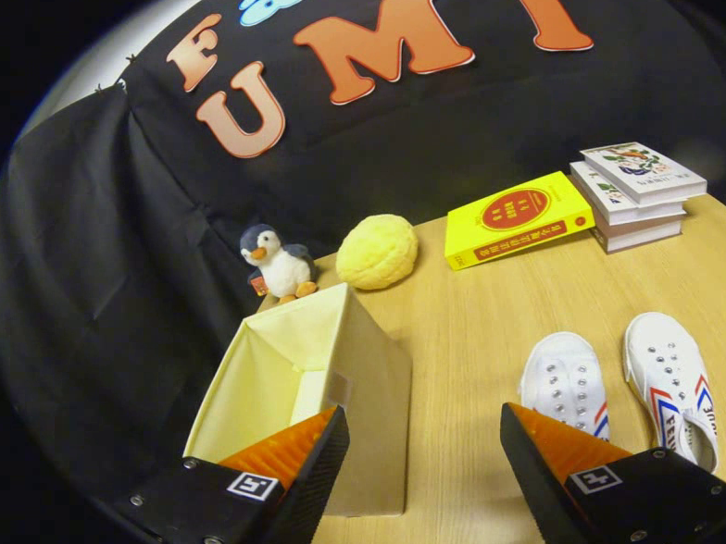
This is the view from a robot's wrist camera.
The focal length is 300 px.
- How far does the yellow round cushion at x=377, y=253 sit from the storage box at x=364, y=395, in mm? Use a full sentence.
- From the storage box at x=364, y=395 to the yellow round cushion at x=377, y=253 it is 315mm.
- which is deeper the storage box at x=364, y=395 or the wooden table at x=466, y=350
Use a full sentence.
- From the camera's viewpoint, the farther of the storage box at x=364, y=395 and the wooden table at x=466, y=350 is the wooden table.
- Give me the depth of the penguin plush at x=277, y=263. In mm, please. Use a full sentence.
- From where the picture was taken, the penguin plush at x=277, y=263 is about 711mm away.
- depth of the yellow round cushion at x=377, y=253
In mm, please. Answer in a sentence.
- The distance between the camera and the yellow round cushion at x=377, y=253 comes out to 530mm.
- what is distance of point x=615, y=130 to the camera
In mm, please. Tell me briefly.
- Measured from the camera, point x=615, y=130 is 455mm away.
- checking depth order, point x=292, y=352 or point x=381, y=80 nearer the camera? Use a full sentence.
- Of point x=292, y=352 and point x=381, y=80, the one in front from the camera's view is point x=292, y=352.
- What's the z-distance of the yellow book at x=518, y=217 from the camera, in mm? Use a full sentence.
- By my estimate, the yellow book at x=518, y=217 is 453mm from the camera.
